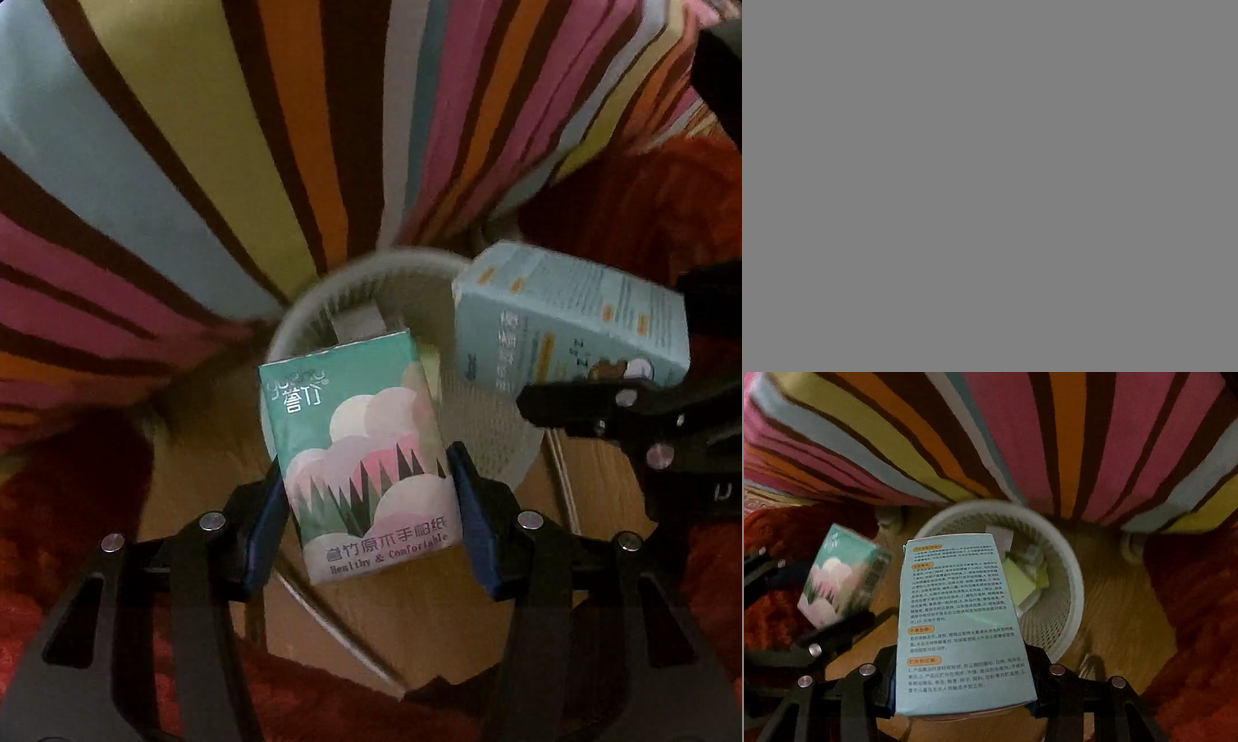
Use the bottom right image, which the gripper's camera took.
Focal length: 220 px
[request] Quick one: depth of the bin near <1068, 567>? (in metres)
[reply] 0.227 m.
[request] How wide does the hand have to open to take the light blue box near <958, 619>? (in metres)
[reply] I'd say 0.051 m.
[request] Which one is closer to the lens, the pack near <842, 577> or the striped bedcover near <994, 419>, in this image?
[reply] The nearer one is the striped bedcover.
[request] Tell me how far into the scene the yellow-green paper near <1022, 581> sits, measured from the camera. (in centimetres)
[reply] The camera is 36.2 cm from the yellow-green paper near <1022, 581>.
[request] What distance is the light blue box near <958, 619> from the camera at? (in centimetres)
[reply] It's about 8.9 cm away.
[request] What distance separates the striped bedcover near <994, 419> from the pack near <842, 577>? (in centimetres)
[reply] ~12.8 cm
